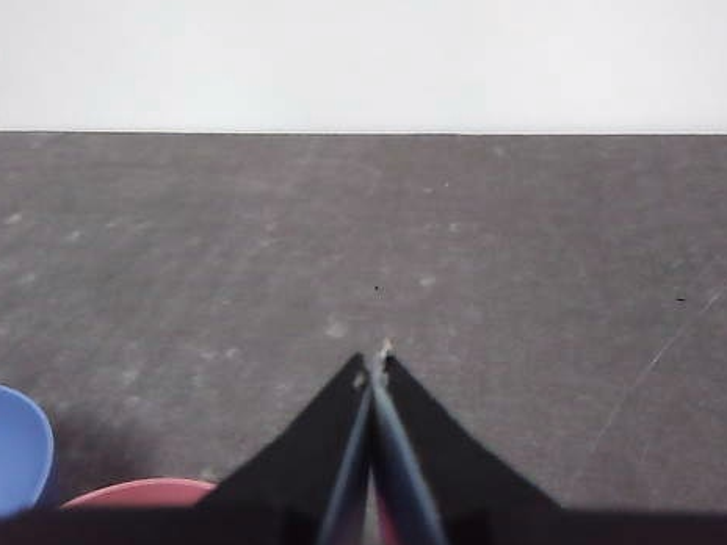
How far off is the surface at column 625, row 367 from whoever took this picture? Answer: 46.4 centimeters
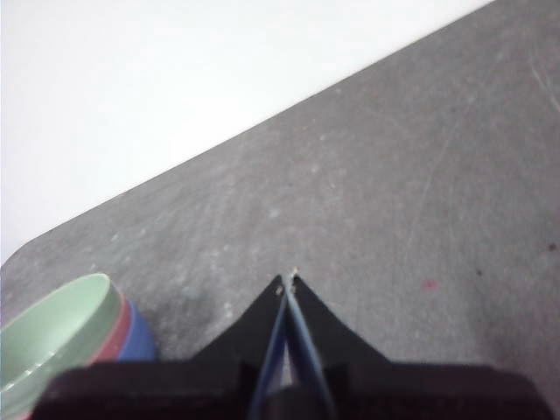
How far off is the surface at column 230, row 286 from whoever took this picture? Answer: 44.0 centimeters
